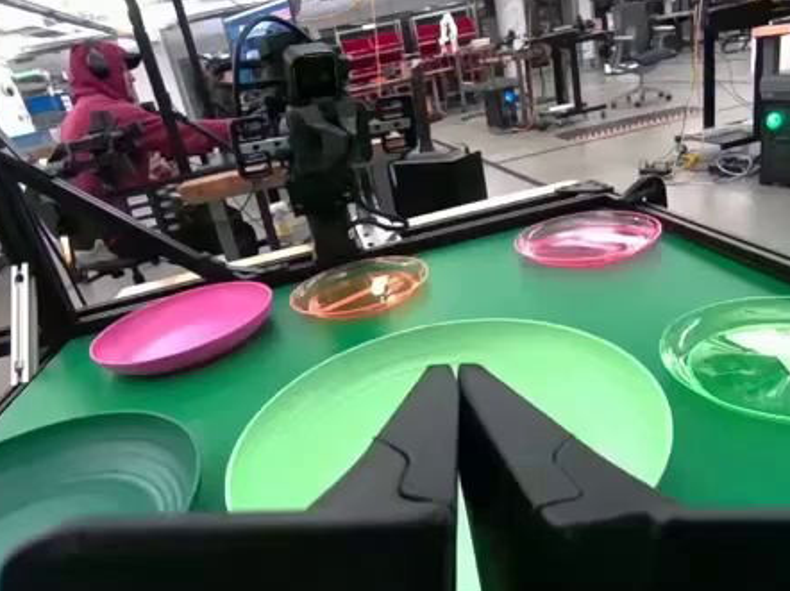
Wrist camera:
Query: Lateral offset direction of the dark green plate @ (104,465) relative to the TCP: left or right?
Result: left
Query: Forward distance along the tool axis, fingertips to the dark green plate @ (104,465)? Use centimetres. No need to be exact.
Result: 26 cm
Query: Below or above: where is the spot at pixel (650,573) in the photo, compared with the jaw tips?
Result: below
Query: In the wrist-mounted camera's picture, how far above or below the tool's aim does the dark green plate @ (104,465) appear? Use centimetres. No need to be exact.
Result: 20 cm down
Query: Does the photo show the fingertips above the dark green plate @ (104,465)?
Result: yes
